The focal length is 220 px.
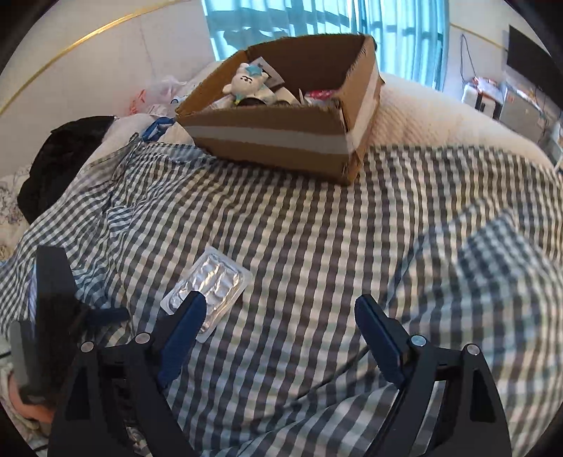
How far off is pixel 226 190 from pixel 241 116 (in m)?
0.14

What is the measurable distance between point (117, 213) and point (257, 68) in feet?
1.19

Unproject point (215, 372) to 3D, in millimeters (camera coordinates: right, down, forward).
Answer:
(-68, 143, 185)

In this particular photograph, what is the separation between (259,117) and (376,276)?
0.728ft

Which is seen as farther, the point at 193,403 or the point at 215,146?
the point at 215,146

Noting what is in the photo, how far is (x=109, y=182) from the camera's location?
0.37m

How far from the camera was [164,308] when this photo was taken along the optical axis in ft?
0.69

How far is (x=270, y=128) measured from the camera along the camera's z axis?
230mm

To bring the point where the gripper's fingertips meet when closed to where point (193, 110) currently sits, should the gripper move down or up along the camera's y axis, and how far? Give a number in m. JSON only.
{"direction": "up", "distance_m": 0.243}

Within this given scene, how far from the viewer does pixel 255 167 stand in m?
0.33

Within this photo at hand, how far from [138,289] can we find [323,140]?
27.3 cm

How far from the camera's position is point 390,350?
2.64 inches

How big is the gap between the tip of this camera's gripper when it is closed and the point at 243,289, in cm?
12.4

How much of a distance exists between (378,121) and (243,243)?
0.32 metres

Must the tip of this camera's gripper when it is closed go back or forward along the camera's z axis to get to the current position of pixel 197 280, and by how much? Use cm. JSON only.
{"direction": "forward", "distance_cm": 11.1}

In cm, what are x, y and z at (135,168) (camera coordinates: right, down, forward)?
(-31.7, -14.6, 37.8)

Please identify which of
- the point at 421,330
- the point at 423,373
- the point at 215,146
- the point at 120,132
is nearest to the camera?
the point at 423,373

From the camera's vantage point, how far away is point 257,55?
0.32 m

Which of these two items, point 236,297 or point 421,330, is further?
point 236,297

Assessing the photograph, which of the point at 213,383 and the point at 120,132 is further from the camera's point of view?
the point at 120,132

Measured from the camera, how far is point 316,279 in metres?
0.23

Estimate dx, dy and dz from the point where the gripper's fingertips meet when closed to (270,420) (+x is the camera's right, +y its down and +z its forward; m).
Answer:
(-0.011, 0.146, 0.025)

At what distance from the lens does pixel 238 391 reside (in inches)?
6.82

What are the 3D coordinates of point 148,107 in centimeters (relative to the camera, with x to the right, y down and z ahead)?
(-50.8, -49.2, 60.6)

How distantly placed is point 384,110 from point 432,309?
14.03 inches

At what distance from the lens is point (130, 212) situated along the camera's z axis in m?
0.32

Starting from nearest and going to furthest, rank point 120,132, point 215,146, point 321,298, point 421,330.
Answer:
point 421,330
point 321,298
point 215,146
point 120,132
